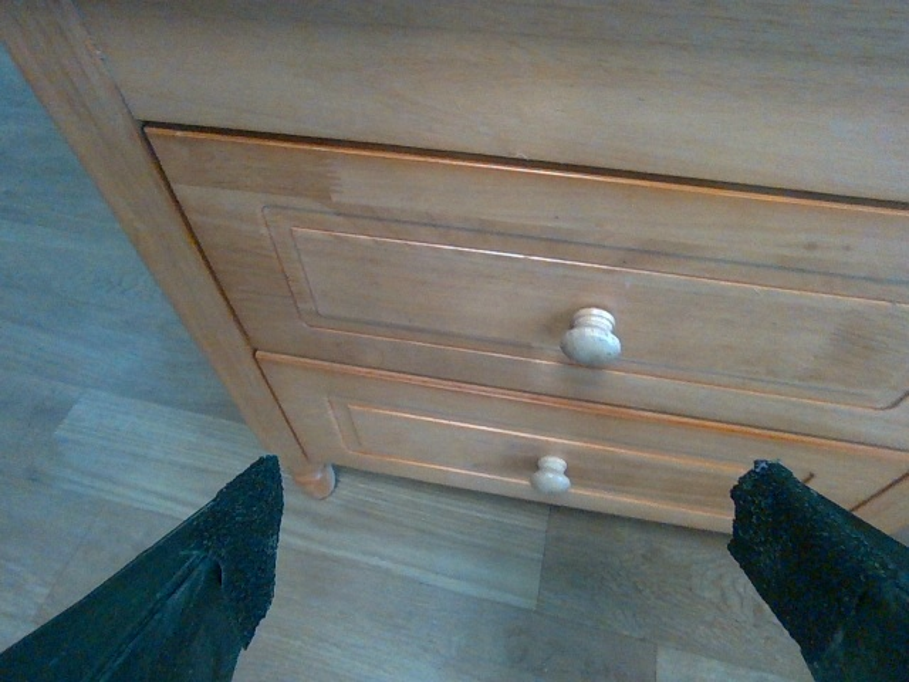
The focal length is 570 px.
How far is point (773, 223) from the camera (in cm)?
19.5
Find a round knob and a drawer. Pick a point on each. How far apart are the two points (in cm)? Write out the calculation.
Round knob: at (591, 344), depth ≈ 23.5 cm
Drawer: at (759, 306), depth ≈ 22.6 cm
Offset across the image ≈ 6.7 cm
Depth offset = 23.5 - 22.6 = 0.9 cm
Total distance = √(offset across the image² + depth offset²) = √(6.7² + 0.9²) = 6.8 cm
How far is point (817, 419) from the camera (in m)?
0.279
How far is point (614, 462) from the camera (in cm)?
35.5
